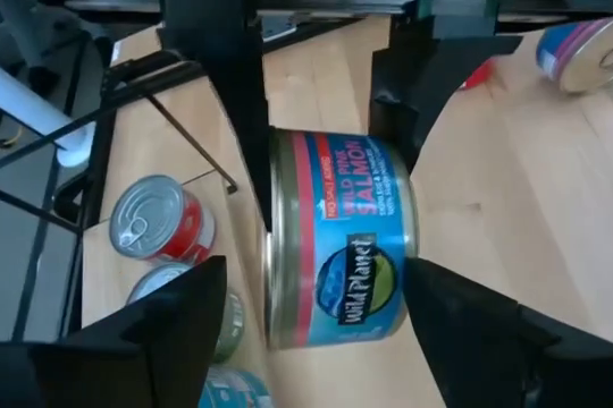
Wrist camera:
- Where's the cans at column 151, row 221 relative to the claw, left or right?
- Left
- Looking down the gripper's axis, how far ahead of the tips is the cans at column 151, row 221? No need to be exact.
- 22 centimeters
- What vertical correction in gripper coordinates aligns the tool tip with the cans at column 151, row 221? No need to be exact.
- Down by 8 centimeters
